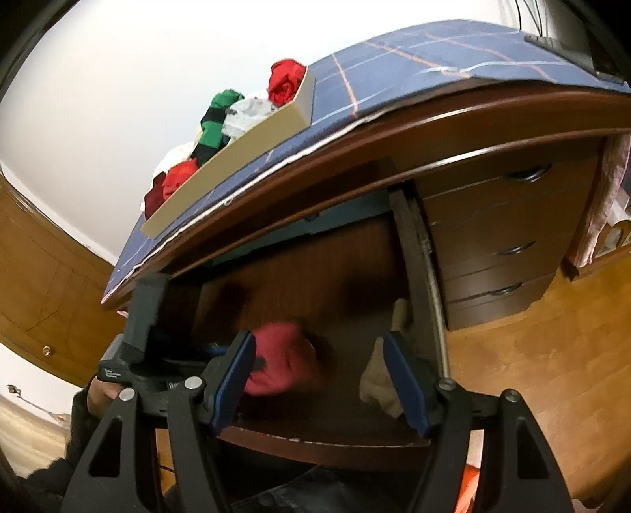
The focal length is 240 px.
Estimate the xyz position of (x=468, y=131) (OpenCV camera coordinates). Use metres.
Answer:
(0.094, -0.086, 0.117)

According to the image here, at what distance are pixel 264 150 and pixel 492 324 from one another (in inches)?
28.92

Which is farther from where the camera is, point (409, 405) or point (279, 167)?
point (279, 167)

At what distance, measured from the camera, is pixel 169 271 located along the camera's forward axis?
0.951 feet

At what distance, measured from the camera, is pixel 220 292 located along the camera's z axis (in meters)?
0.404

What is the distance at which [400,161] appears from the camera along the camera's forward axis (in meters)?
0.147

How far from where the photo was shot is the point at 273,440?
12.6 cm

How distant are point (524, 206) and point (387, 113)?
210 millimetres

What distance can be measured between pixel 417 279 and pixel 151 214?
34.4 cm

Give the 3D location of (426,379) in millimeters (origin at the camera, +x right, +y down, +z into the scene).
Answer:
(38, 40, 77)

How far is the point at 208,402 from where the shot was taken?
6.7cm

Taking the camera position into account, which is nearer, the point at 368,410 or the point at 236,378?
the point at 236,378

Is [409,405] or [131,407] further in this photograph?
[409,405]

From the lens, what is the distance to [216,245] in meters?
0.239

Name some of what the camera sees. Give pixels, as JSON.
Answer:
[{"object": "worktop", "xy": [454, 59]}]

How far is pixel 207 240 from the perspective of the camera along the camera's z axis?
231 mm

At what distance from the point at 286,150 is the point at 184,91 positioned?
0.650m

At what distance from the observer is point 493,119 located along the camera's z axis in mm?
104
